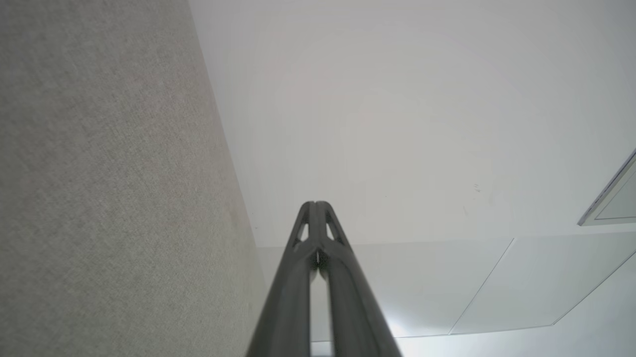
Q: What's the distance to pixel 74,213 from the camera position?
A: 133 mm
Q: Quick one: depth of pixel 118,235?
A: 161 mm
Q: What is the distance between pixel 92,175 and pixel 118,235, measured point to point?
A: 44 mm
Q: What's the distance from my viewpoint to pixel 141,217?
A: 181 mm
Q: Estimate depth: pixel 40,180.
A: 116 mm
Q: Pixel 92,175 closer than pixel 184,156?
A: yes
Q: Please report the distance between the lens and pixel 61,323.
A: 125 mm
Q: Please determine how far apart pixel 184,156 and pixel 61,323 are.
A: 150 mm
